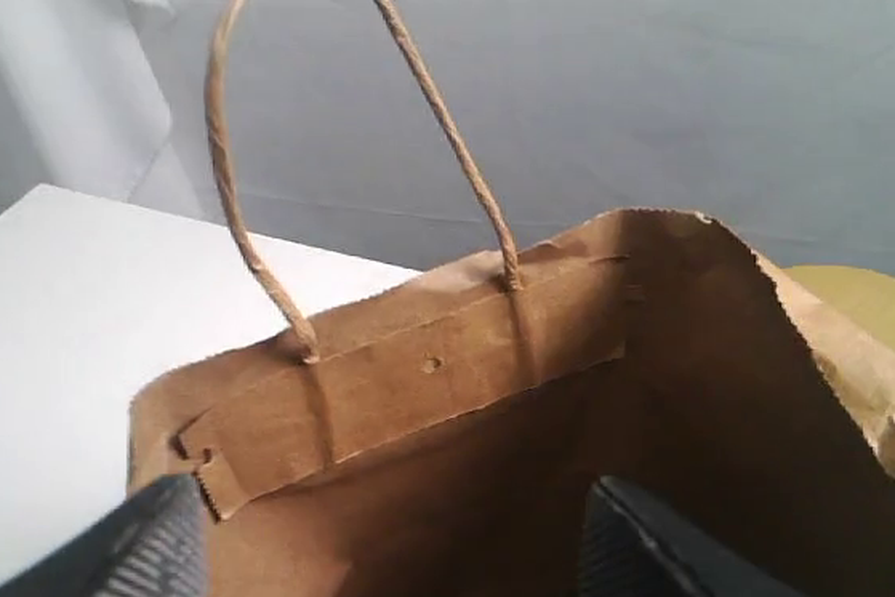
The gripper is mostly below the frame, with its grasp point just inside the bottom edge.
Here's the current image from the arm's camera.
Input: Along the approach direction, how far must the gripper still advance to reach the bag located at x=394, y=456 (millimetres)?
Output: 147mm
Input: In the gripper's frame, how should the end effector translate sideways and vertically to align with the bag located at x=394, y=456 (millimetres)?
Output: right by 5mm, then down by 59mm
